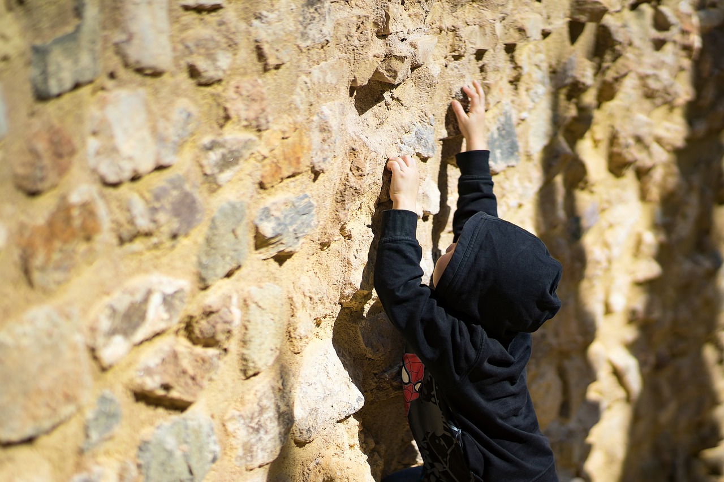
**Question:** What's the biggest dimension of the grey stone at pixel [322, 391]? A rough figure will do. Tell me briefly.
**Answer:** 0.2 metres, roughly.

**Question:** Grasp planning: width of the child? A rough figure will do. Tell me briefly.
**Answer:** The child: about 0.3 metres.

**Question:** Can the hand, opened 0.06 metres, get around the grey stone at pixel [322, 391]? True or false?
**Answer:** False.

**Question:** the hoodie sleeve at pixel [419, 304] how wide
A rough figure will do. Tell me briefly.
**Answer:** About 0.1 metres.

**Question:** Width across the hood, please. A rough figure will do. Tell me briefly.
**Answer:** roughly 0.2 metres

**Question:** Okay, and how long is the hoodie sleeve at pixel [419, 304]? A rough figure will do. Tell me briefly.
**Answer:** Roughly 0.4 metres at its longest.

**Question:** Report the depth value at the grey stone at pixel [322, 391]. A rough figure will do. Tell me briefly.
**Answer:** 1.7 metres.

